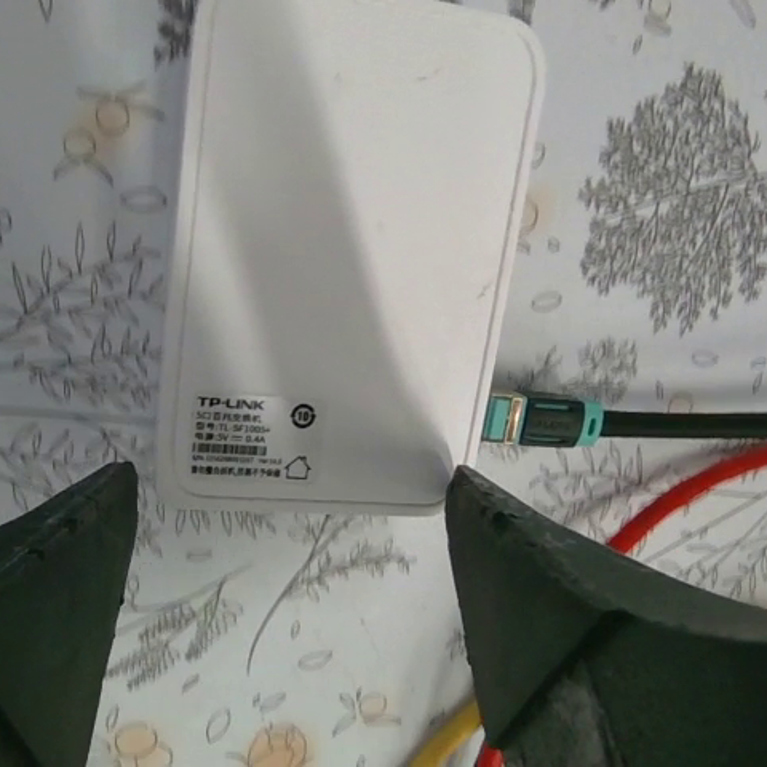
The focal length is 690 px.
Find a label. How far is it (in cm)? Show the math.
Position in the image: (256, 432)
Opposite edges: (189, 434), (320, 443)
Size in pixels = sqrt((320 - 189)^2 + (443 - 434)^2) = 131 px
True size: about 2.8 cm
Distance from the camera = focal length * true size / size in pixels = 690 * 2.8 / 131 = 14.7 cm
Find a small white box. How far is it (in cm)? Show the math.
Position in the image: (360, 115)
Opposite edges: (176, 240), (508, 274)
Size in pixels = sqrt((508 - 176)^2 + (274 - 240)^2) = 334 px
True size: about 7.1 cm
Distance from the camera = focal length * true size / size in pixels = 690 * 7.1 / 334 = 14.7 cm
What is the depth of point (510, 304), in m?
0.17
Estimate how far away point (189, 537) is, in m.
0.17
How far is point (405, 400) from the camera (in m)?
0.15
